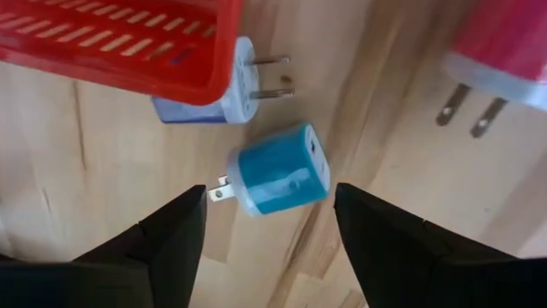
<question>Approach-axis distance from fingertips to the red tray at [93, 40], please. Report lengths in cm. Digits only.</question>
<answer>1.2</answer>
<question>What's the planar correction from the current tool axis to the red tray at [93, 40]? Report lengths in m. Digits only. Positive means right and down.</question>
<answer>-0.063, -0.054</answer>
